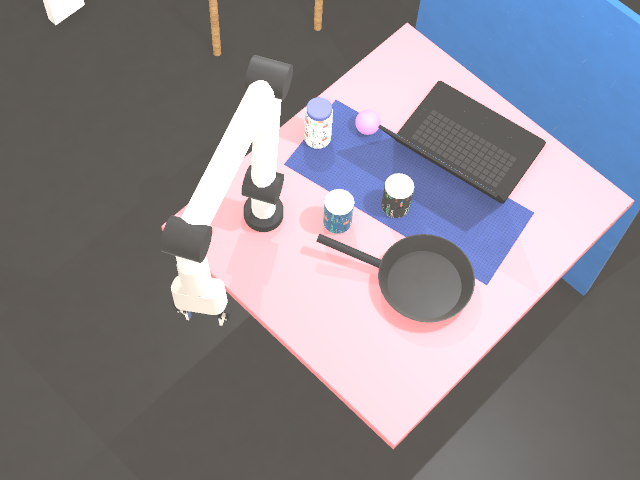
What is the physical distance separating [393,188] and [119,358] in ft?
3.733

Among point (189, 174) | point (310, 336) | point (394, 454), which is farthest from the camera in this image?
point (189, 174)

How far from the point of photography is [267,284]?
8.737 feet

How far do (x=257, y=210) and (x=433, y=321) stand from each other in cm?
51.6

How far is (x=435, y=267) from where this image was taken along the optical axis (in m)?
2.694

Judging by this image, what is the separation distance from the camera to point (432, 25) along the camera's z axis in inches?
121.13

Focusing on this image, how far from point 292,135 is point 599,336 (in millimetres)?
1245

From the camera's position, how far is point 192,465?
10.385ft

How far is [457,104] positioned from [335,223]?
0.521 m

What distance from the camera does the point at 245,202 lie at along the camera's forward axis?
2729mm

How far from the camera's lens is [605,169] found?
2920 mm

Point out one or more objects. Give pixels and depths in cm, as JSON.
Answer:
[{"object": "can", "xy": [397, 195], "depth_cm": 266.3}]

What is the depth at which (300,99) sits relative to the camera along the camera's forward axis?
148.08 inches

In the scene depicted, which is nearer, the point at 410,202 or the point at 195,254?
the point at 195,254

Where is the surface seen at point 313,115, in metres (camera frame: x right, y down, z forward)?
(-0.016, -0.316, 2.716)

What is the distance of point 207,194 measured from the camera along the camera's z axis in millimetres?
2190

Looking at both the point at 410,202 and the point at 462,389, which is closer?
the point at 410,202

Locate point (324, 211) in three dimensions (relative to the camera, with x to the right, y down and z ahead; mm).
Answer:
(11, -71, 2679)
